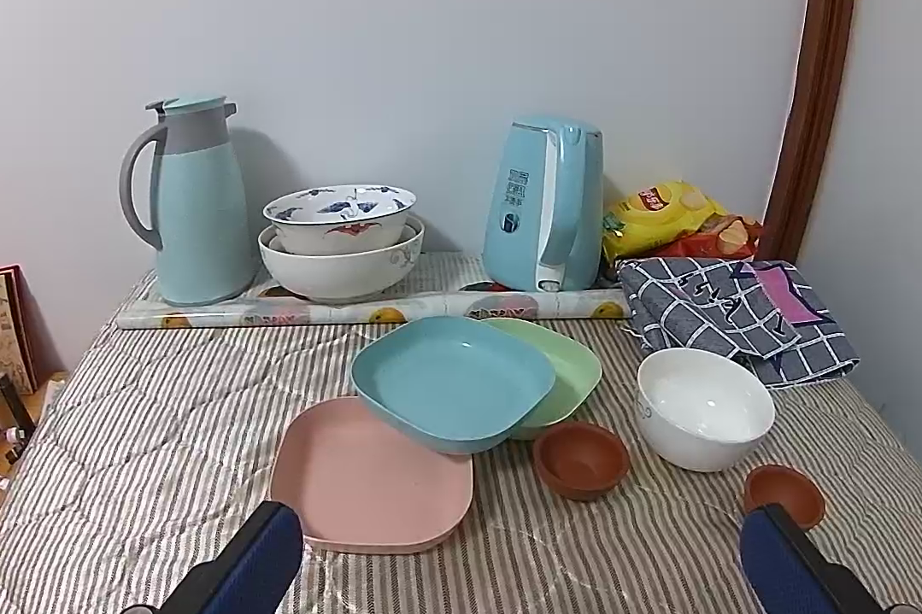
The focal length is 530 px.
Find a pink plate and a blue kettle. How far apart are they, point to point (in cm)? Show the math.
Pink plate: at (362, 489), depth: about 36.3 cm
Blue kettle: at (543, 235), depth: about 57.2 cm
Offset in the image plane: about 27.1 cm
Depth offset = 57.2 - 36.3 = 20.9 cm
Straight-line distance = sqrt(offset in the image plane^2 + depth offset^2) = sqrt(27.1^2 + 20.9^2) = 34.2 cm
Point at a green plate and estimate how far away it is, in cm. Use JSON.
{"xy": [576, 362], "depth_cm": 49.6}
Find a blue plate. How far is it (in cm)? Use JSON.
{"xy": [453, 382], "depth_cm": 42.4}
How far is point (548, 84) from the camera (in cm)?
62.8
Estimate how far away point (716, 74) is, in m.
0.658
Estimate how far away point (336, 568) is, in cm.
30.8
